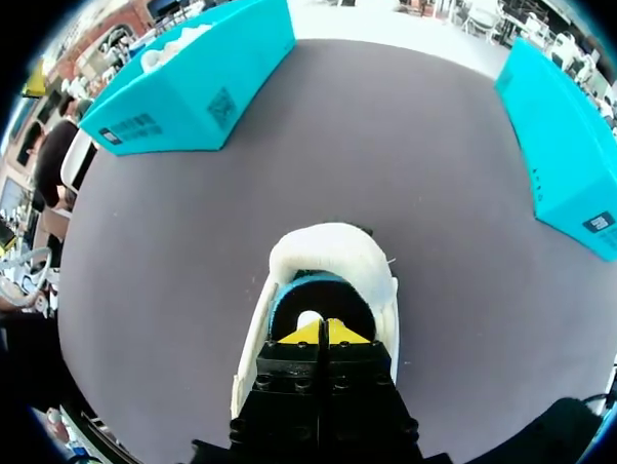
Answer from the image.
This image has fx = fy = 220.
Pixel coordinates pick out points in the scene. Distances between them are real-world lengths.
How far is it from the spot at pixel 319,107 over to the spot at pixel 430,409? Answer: 36.0 centimetres
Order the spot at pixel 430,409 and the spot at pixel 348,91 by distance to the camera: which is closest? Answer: The spot at pixel 430,409
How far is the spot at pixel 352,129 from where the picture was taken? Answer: 22.3 centimetres
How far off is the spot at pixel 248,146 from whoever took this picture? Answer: 23.9 centimetres
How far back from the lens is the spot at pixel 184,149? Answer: 25.5 centimetres
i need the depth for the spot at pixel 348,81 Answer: 25.3 centimetres
